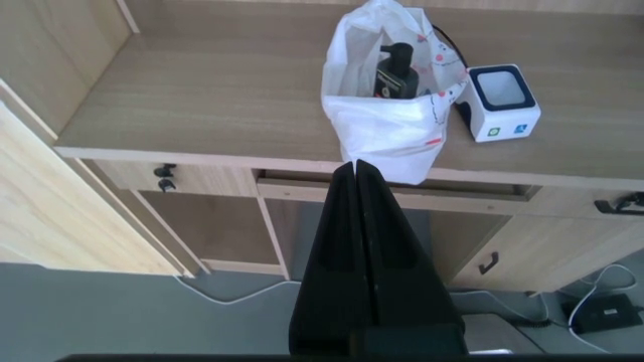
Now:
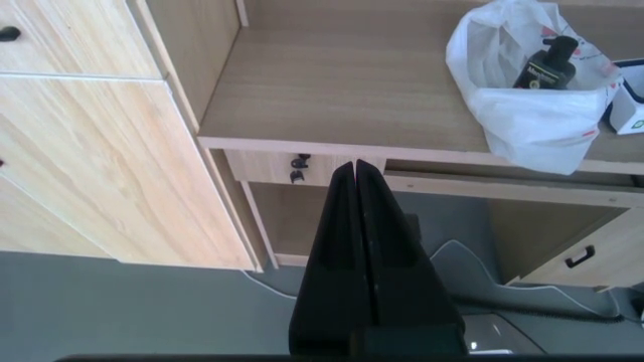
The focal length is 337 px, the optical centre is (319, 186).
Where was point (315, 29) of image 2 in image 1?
[205, 35]
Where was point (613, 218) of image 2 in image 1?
[503, 225]
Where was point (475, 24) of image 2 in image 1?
[356, 29]
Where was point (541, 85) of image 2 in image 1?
[390, 93]
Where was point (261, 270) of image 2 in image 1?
[192, 276]
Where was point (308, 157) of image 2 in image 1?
[173, 166]
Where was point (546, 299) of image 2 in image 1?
[477, 304]
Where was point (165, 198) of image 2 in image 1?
[57, 206]
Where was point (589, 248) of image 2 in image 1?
[494, 255]
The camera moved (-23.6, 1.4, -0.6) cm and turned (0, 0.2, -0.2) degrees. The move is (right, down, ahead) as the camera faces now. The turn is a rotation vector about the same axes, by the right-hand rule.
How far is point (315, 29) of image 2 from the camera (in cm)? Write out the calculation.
Match in image 1: (205, 35)
Lens distortion: small
With the camera's turn undone = (205, 35) rotated by (0, -0.2, 0.2) degrees = (204, 34)
Parallax in x = 204 - 315 = -111 px
Pixels from centre = 204 - 319 = -115 px
Depth = (focal length * move right - pixels from centre * move ahead) / parallax = (337 * (-23.6) - (-115) * (-0.6)) / (-111) = (-7953.2 - 69) / (-111) = -8022.2 / (-111) = 72.3 cm
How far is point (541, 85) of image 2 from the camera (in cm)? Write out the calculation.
Match in image 1: (390, 93)
Lens distortion: small
With the camera's turn undone = (390, 93) rotated by (0, -0.2, 0.2) degrees = (389, 93)
Parallax in x = 389 - 541 = -152 px
Pixels from centre = 389 - 319 = 70 px
Depth = (focal length * move right - pixels from centre * move ahead) / parallax = (337 * (-23.6) - 70 * (-0.6)) / (-152) = (-7953.2 - (-42)) / (-152) = -7911.2 / (-152) = 52.0 cm
